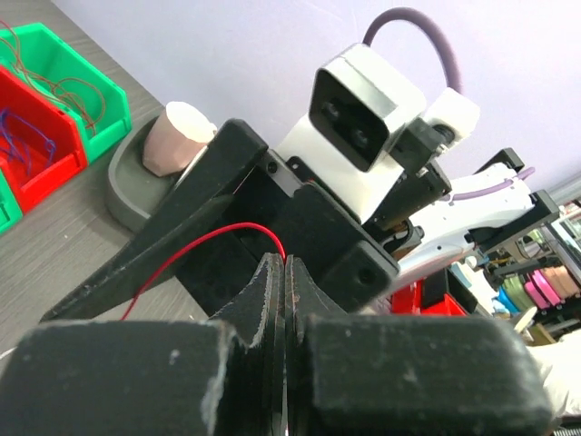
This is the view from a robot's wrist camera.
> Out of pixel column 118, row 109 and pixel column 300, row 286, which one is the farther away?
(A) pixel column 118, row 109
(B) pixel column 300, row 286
(A) pixel column 118, row 109
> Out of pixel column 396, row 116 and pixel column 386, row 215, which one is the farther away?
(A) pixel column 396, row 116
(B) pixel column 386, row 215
(B) pixel column 386, row 215
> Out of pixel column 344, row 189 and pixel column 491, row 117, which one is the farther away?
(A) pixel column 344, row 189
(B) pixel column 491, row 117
(B) pixel column 491, row 117
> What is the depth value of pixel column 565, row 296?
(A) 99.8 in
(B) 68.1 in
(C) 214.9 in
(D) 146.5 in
(D) 146.5 in
